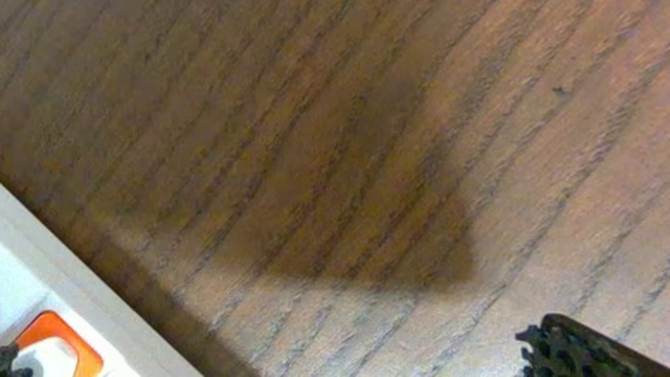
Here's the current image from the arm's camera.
camera-to-red switch near 61,358 distance - 3.8 inches.
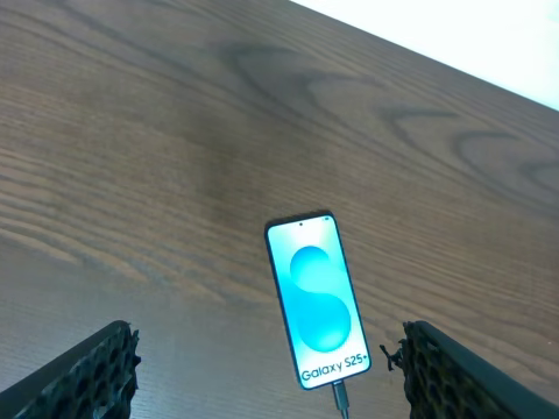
camera-to-charger near 340,400 distance - 14.0 inches.
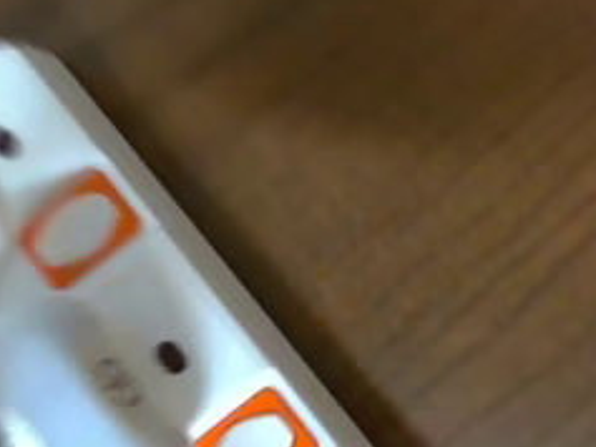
camera-to-surface at 275,342 distance - 6.1 inches.
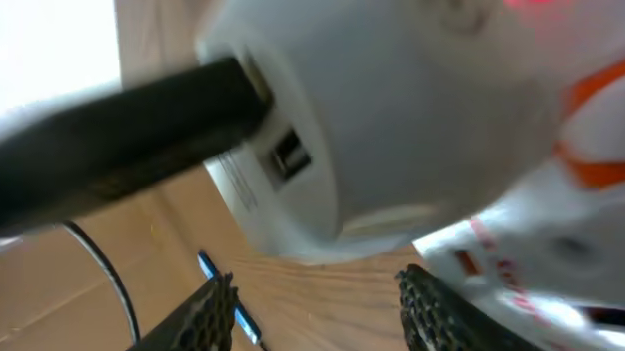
camera-to-socket near 392,115 distance - 1.2 inches.
